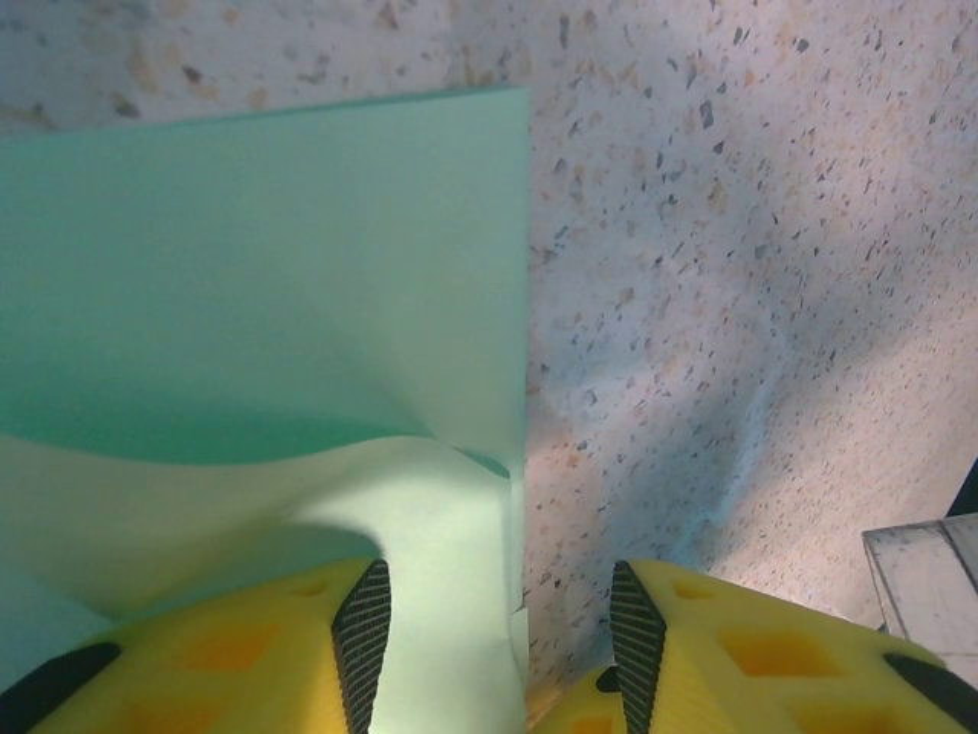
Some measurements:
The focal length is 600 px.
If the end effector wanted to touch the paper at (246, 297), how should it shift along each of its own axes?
1.1 inches to the left / 2.0 inches up / 0.3 inches back
